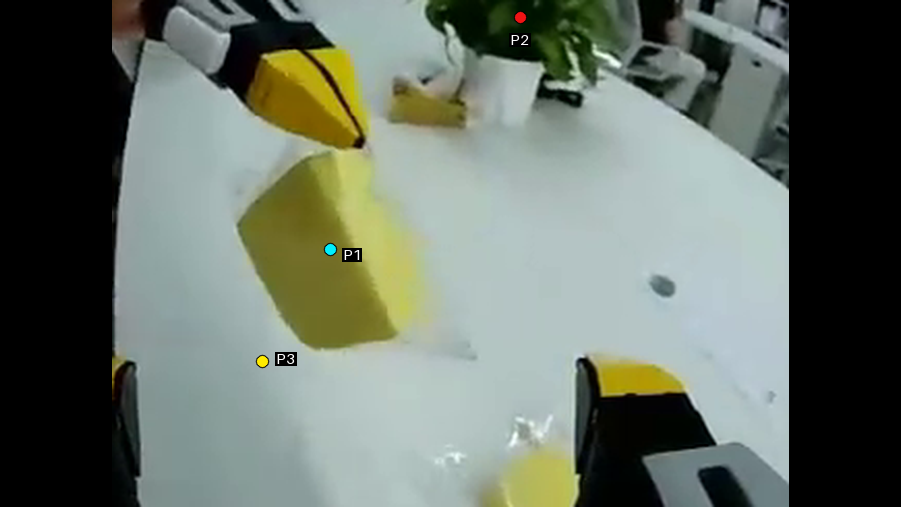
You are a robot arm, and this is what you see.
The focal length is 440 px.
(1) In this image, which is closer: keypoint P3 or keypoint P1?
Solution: Keypoint P1.
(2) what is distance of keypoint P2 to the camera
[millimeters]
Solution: 608 mm.
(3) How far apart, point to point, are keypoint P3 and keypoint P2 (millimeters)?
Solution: 599 mm.
